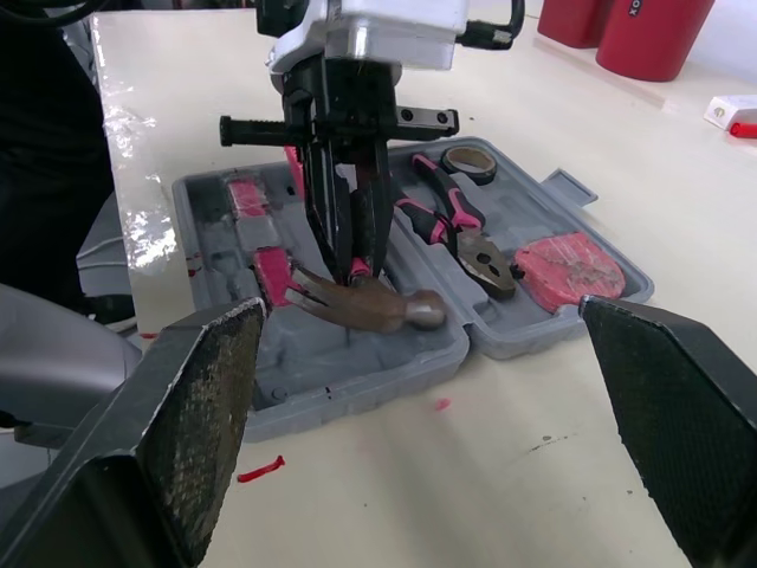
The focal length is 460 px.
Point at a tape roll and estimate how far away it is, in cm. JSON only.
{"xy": [468, 160], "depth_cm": 35.7}
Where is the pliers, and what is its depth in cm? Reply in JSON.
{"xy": [458, 230], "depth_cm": 29.1}
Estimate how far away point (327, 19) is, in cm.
16.3
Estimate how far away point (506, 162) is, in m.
0.35
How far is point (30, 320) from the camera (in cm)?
35.3
